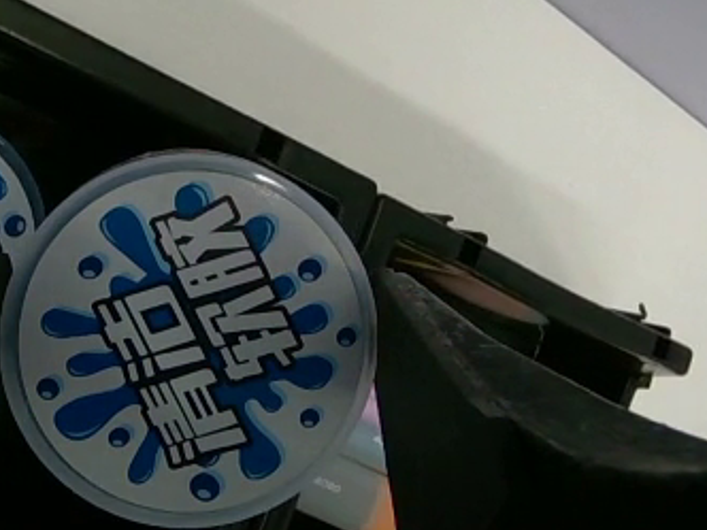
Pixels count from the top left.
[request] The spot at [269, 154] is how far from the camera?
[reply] 20.7 centimetres
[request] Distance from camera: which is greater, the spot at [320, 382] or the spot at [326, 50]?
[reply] The spot at [326, 50]
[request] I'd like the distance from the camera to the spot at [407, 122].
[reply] 32.4 centimetres
